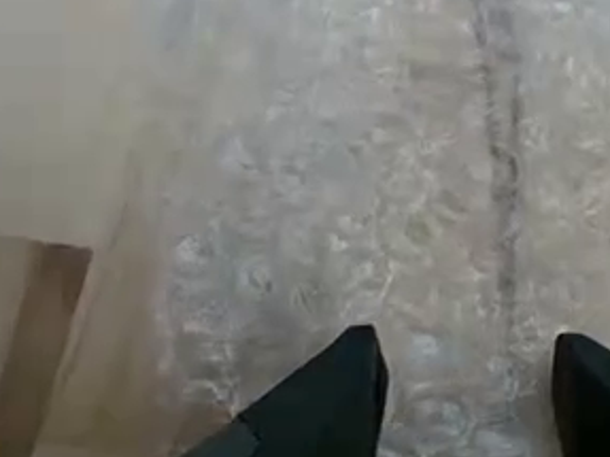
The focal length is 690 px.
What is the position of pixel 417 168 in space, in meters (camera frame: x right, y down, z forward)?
(0.022, -0.011, 0.130)

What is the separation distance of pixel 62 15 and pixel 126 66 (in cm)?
1.8

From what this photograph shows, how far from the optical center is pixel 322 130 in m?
0.135

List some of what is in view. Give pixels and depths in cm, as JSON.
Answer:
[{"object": "bubble wrap", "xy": [574, 115], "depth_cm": 13.2}]

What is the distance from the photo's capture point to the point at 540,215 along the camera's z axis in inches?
4.92

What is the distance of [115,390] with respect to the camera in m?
0.120

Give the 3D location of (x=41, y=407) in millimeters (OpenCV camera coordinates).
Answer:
(-43, 30, 120)

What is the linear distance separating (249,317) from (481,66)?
2.67 inches

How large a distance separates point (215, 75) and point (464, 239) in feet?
0.193

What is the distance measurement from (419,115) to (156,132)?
0.051 meters

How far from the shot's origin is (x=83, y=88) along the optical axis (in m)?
0.142

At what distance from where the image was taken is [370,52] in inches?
5.52

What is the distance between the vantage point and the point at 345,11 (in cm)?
14.4

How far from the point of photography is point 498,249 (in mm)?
123

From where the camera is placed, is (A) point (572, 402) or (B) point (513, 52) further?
(B) point (513, 52)

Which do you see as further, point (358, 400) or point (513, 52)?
point (513, 52)

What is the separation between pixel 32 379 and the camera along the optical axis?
12.2cm
